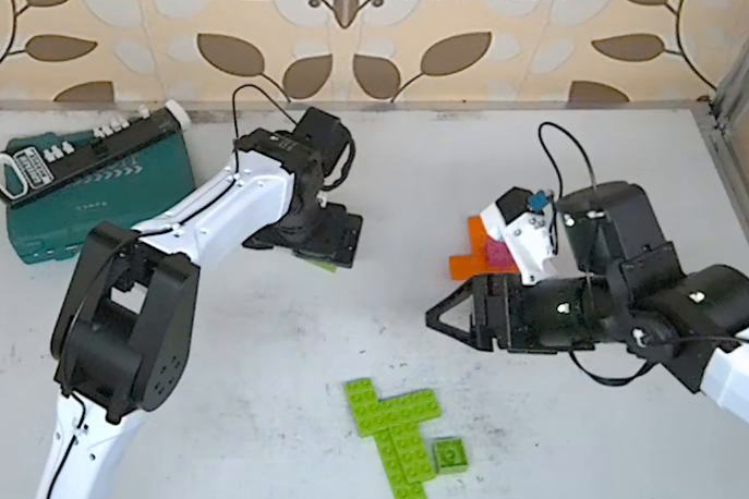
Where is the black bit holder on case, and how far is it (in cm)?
(14, 173), 106.8 cm
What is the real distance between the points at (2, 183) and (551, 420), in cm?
74.9
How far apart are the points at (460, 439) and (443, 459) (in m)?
0.033
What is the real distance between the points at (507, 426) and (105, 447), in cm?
49.1
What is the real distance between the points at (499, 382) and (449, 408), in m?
0.071
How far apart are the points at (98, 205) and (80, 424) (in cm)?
46.4
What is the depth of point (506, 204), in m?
0.740
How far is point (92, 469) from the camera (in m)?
0.622
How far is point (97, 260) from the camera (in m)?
0.610
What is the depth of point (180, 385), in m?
0.654
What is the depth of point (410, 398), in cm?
92.0
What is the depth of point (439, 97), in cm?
125.5
